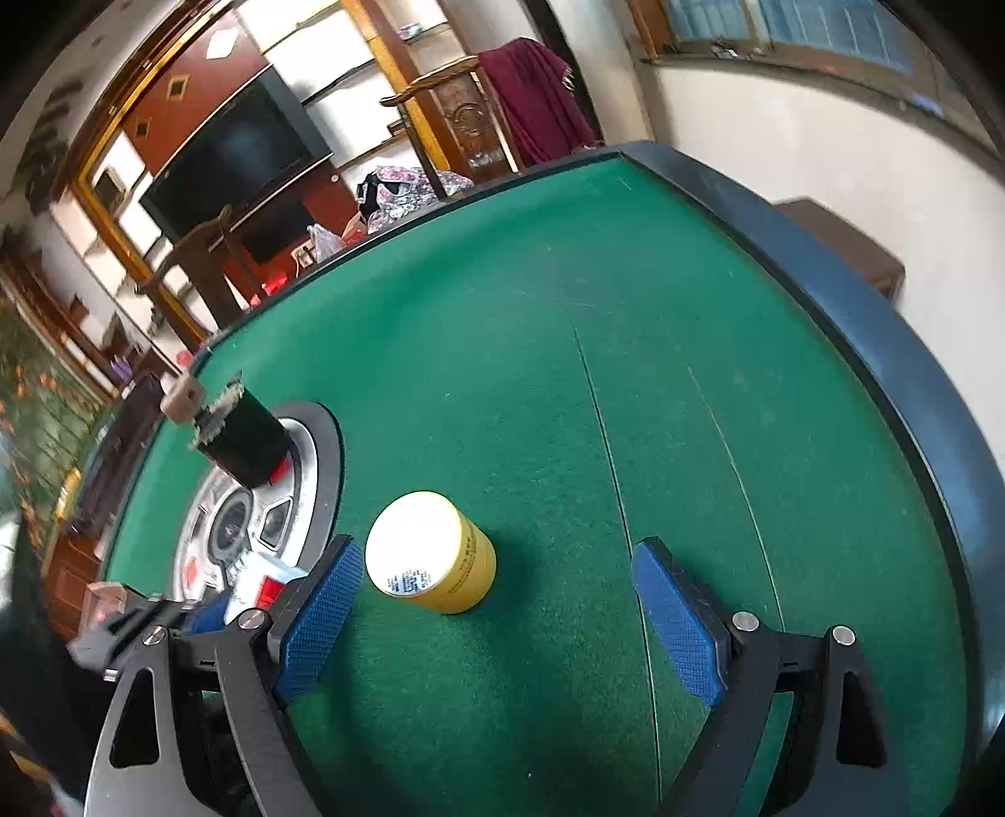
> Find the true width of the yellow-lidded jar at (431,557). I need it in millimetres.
50 millimetres.
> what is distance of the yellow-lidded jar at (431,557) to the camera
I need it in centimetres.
12.6 centimetres.
